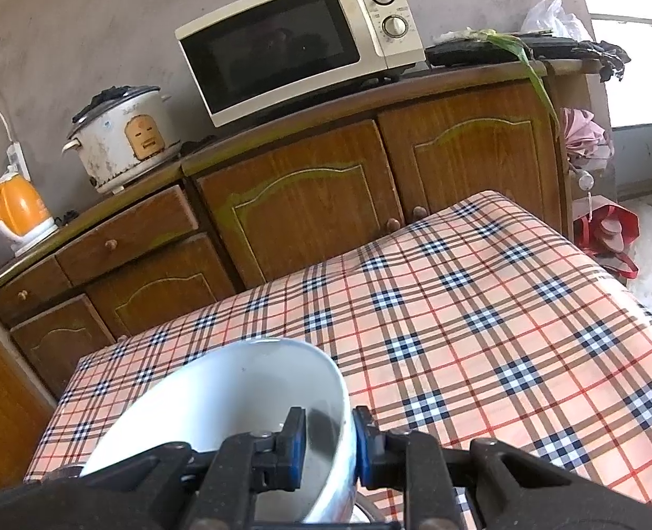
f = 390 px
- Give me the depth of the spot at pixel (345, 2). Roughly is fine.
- 65 cm.
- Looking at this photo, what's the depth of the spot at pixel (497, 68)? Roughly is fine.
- 64 cm.
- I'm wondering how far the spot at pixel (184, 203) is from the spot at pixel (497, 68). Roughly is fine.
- 67 cm.
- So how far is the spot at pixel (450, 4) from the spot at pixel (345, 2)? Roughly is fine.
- 58 cm.
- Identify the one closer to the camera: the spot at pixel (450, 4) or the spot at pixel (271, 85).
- The spot at pixel (271, 85).
